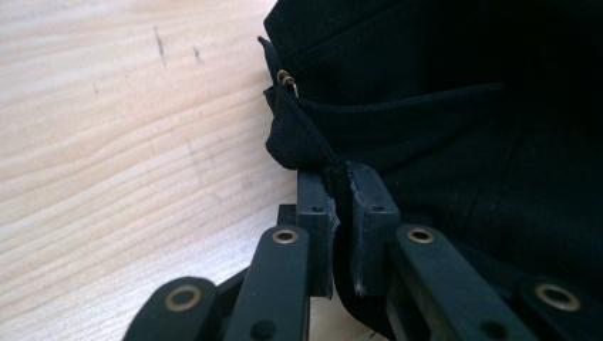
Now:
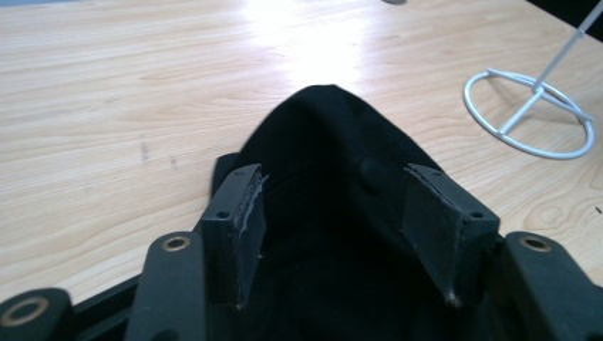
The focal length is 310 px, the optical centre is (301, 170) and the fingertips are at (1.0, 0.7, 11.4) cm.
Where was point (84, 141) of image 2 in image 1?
[88, 38]
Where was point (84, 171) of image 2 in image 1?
[91, 71]
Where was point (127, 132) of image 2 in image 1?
[137, 25]
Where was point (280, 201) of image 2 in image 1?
[351, 61]
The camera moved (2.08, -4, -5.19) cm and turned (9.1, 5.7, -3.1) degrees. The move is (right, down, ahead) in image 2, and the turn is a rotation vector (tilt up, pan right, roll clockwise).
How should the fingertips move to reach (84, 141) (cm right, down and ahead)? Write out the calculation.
Same point in image 1: (88, 38)
Lens distortion: small
Corrected for the turn = (88, 38) rotated by (-9.1, -5.7, 3.1) degrees = (60, 73)
Shift in y = 73 - 141 = -68 px
Pixels from centre = 73 - 170 = -97 px
Depth = (focal length * move down - pixels from centre * move ahead) / shift = (310 * (-4) - (-97) * (-5.19)) / (-68) = (-1240 - 503.43) / (-68) = -1743.43 / (-68) = 25.6 cm
Right of the camera: about -18.1 cm
Down from the camera: about -2.5 cm
Offset = (right, down, depth) - fingertips = (-18.1, -2.5, 25.6) - (1.0, 0.7, 11.4) = (-19.1, -3.2, 14.2) cm
If I closed now, would that point be between the fingertips? no
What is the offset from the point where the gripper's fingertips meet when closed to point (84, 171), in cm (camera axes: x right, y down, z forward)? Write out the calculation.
Same point in image 1: (91, 71)
Lens distortion: small
Corrected for the turn = (91, 71) rotated by (-9.1, -5.7, 3.1) degrees = (58, 106)
Shift in y = 106 - 171 = -65 px
Pixels from centre = 106 - 170 = -64 px
Depth = (focal length * move down - pixels from centre * move ahead) / shift = (310 * (-4) - (-64) * (-5.19)) / (-65) = (-1240 - 332.16) / (-65) = -1572.16 / (-65) = 24.2 cm
Right of the camera: about -17.1 cm
Down from the camera: about 0.0 cm
Offset = (right, down, depth) - fingertips = (-17.1, 0.0, 24.2) - (1.0, 0.7, 11.4) = (-18.1, -0.7, 12.8) cm
If I closed now, would that point be between the fingertips? no
